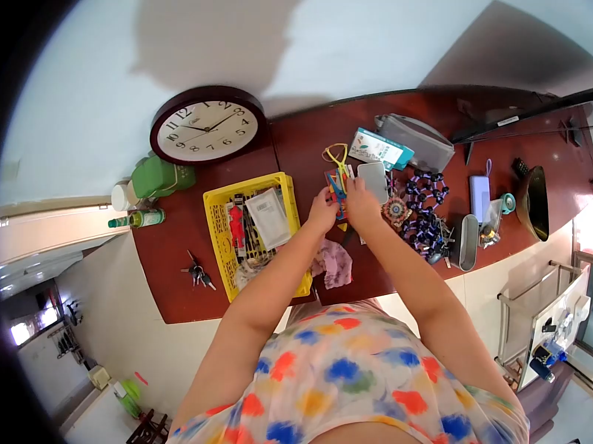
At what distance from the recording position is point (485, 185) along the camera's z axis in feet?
1.639

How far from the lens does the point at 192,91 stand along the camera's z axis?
1.135 feet

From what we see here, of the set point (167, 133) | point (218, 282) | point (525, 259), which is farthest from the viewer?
point (525, 259)

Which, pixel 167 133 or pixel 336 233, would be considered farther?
pixel 336 233

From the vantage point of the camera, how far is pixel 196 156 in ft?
1.878

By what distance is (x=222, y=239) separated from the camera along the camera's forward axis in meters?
0.599

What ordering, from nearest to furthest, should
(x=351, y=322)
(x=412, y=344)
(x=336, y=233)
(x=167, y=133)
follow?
(x=412, y=344), (x=351, y=322), (x=167, y=133), (x=336, y=233)

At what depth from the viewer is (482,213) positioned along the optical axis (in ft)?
1.656

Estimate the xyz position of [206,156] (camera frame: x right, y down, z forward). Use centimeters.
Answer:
(-26.0, -18.4, 59.2)

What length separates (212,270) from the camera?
2.238 feet

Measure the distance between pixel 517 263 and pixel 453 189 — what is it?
1.415 m

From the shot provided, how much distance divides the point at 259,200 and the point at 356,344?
438mm

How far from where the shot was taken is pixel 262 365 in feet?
0.838

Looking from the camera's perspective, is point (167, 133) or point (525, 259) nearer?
point (167, 133)

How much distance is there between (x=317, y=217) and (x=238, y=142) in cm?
31.5

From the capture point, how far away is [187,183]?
62.5 cm

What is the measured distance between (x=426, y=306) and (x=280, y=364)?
0.258 metres

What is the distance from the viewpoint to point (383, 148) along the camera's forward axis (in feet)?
1.666

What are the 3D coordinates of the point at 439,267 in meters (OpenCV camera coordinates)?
(0.422, 0.137, 0.570)

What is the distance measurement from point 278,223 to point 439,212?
1.502ft

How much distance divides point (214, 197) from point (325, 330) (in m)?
0.412

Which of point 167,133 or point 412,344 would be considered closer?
point 412,344

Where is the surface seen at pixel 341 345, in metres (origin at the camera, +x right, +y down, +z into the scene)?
(0.054, 0.168, 0.271)
